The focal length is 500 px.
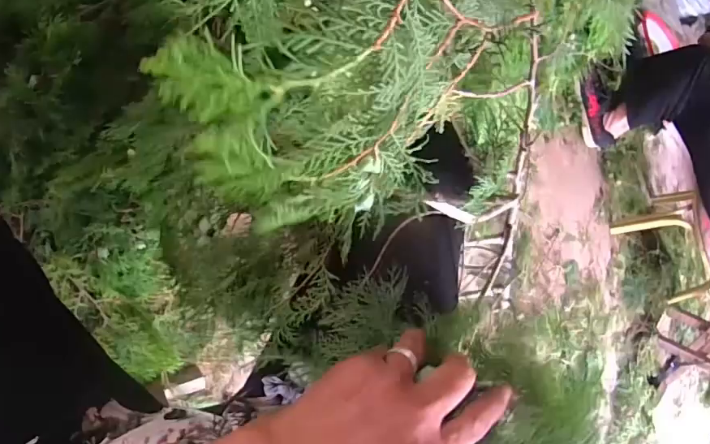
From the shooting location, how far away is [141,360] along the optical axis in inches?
25.35

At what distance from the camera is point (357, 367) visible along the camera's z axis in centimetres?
26.5

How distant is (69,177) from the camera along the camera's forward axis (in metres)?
0.574

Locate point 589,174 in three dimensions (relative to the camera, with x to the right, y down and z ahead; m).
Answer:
(0.651, -0.136, 1.257)

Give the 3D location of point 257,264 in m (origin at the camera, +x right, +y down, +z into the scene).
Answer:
(-0.080, 0.035, 0.405)

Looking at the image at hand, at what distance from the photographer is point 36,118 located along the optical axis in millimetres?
557

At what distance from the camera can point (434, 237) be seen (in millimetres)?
405

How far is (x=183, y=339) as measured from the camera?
693 mm

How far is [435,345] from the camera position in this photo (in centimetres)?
30.8

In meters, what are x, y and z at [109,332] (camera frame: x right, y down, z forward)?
(-0.344, 0.156, 0.633)

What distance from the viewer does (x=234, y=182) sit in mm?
281

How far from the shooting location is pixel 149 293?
680mm
